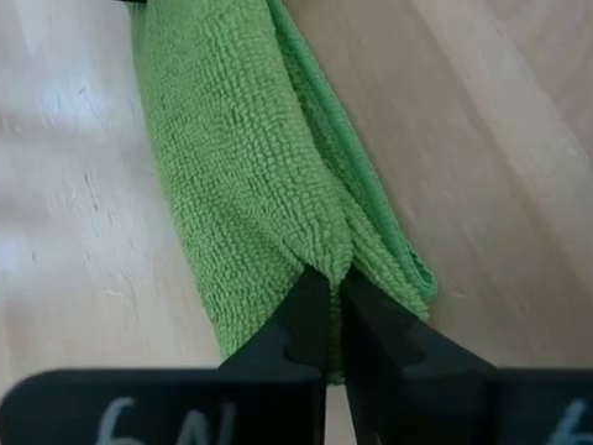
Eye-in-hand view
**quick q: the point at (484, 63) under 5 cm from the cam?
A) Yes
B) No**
B)

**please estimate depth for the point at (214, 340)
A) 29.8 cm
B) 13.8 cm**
B)

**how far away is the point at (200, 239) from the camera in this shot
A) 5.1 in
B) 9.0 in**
A)

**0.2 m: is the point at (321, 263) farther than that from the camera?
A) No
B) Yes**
A)

